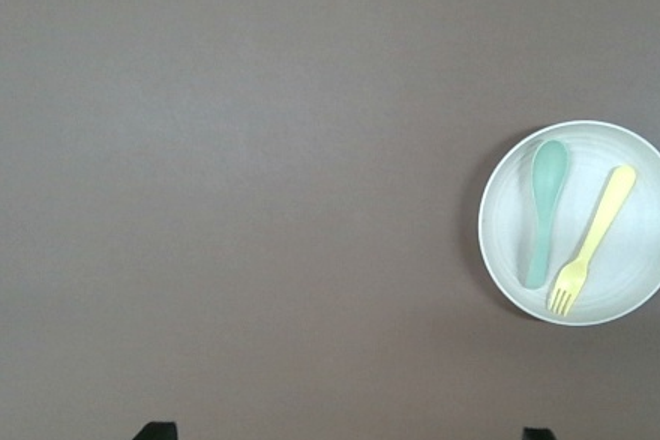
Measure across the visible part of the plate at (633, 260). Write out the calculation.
True size ≈ 20.0 cm
Edge pixels: (582, 122), (582, 325)
Apparent size = 325 − 122 = 203 px
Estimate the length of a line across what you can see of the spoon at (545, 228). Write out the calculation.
True size ≈ 14.3 cm
Edge pixels: (542, 283), (552, 140)
Apparent size = √((552 − 542)² + (283 − 140)²) = 143 px
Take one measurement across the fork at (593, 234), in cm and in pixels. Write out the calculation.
True size ≈ 16.0 cm
Edge pixels: (555, 311), (628, 166)
Apparent size = √((628 − 555)² + (311 − 166)²) = 162 px
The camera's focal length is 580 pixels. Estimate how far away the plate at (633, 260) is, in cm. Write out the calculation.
Distance = focal length × true size / apparent size = 580 × 20.0 / 203 = 57.1 cm
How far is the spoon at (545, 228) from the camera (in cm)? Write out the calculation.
Distance = focal length × true size / apparent size = 580 × 14.3 / 143 = 58.0 cm
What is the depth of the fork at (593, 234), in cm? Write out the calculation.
Distance = focal length × true size / apparent size = 580 × 16.0 / 162 = 57.3 cm
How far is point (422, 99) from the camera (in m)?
0.576
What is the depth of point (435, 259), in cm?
59.3
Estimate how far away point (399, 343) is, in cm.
60.2
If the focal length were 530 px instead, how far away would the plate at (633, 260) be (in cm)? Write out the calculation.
Distance = focal length × true size / apparent size = 530 × 20.0 / 203 = 52.2 cm
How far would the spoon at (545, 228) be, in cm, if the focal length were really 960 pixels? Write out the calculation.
Distance = focal length × true size / apparent size = 960 × 14.3 / 143 = 96.0 cm
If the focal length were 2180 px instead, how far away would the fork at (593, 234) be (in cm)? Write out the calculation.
Distance = focal length × true size / apparent size = 2180 × 16.0 / 162 = 215.3 cm
